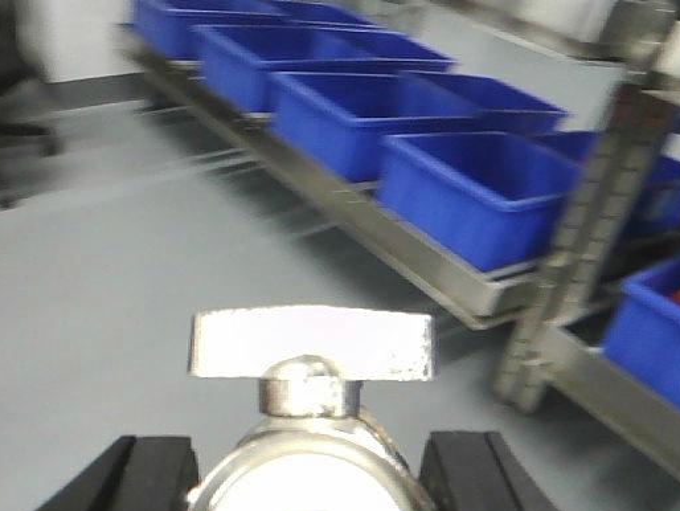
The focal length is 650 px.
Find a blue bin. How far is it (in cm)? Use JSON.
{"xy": [486, 192], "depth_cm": 132.4}
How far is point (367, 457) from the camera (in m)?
0.10
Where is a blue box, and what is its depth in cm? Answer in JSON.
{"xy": [338, 118], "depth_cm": 158.0}
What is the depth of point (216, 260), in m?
1.82
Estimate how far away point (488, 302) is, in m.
1.35
